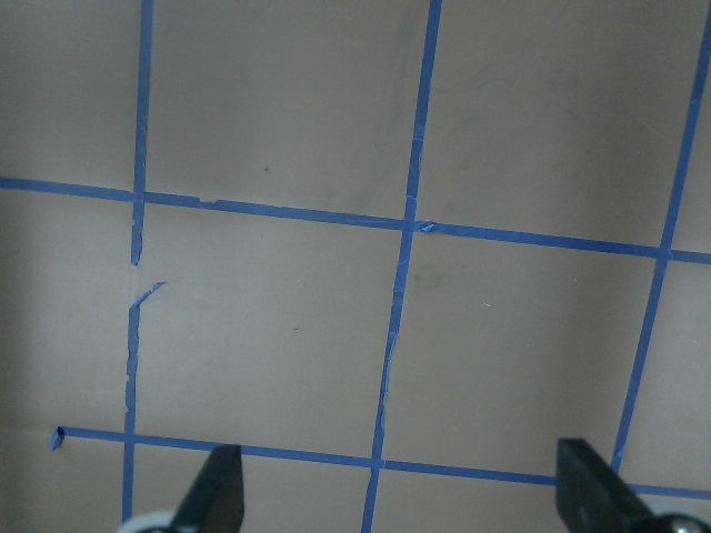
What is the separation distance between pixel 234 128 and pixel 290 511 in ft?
1.24

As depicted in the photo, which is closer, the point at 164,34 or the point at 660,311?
the point at 164,34

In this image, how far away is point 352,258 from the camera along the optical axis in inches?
18.63

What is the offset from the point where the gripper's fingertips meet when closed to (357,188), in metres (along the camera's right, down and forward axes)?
(-0.012, -0.129, 0.301)

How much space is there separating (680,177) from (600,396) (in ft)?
0.71

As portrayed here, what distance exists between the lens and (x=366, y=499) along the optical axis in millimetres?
518

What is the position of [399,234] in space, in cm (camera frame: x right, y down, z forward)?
(3.8, -3.0, 46.9)

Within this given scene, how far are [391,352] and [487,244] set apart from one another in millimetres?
134

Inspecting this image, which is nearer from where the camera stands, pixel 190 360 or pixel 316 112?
pixel 316 112

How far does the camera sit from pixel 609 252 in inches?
18.56

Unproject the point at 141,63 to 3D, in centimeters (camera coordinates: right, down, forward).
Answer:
(-18.5, -17.6, 44.3)

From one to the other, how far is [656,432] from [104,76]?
61.0 centimetres

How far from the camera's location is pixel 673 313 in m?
0.48

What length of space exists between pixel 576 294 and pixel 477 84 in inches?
8.31

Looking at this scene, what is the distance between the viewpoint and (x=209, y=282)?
477 mm

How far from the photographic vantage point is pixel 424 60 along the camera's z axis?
441 millimetres

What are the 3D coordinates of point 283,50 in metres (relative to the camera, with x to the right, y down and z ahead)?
(-0.063, -0.186, 0.440)

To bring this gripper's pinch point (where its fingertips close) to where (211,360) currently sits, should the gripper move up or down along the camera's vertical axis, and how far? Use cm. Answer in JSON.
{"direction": "down", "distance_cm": 3.0}

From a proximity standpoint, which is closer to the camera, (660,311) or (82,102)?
(82,102)

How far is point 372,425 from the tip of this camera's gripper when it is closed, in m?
0.36

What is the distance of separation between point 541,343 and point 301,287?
0.762ft

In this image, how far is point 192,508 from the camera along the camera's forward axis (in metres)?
0.11

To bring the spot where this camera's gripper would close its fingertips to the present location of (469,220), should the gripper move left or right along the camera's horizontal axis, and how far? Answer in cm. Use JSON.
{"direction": "right", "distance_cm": 8.9}

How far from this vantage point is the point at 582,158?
1.496 feet

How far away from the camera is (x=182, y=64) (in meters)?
0.44
